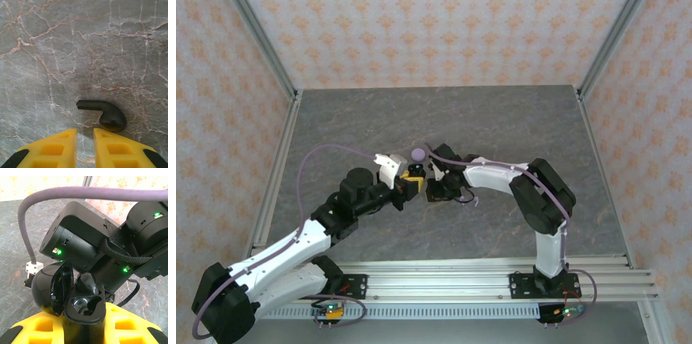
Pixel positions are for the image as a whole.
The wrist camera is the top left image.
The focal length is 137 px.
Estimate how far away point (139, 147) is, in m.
0.064
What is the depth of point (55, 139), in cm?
7.2
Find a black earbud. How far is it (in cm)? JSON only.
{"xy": [106, 113], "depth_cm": 7.9}
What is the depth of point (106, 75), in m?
0.081
